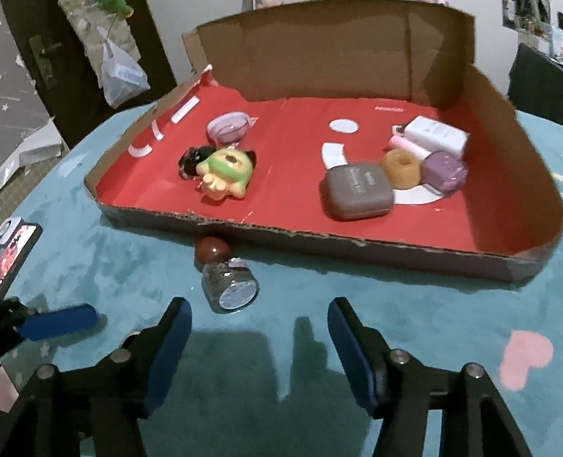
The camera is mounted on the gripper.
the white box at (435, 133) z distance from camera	21.8 centimetres
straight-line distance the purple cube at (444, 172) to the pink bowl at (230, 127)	22.4 centimetres
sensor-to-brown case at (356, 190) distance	19.4 centimetres
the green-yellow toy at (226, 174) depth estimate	21.7 centimetres
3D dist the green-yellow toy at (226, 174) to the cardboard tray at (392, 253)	14.1 centimetres
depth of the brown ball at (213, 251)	17.8 centimetres
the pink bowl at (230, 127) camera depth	29.2 centimetres
